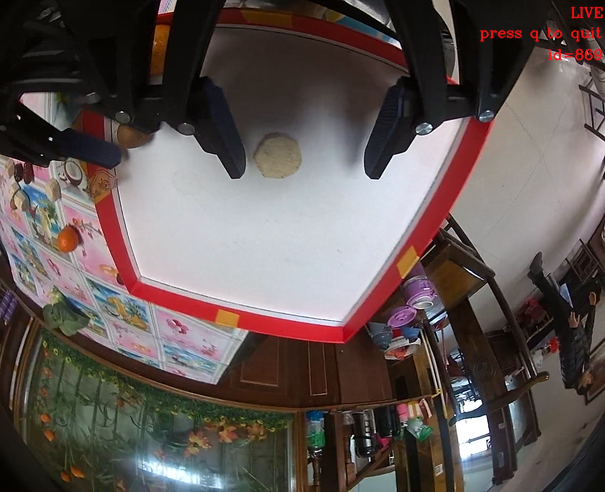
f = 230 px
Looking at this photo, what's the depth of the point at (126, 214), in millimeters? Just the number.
175
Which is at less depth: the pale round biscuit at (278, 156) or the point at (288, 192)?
pale round biscuit at (278, 156)
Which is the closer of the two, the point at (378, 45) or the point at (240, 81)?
point at (378, 45)
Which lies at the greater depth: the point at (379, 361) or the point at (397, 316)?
point at (379, 361)
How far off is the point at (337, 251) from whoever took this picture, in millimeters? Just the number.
193
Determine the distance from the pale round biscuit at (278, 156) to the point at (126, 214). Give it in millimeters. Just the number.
164
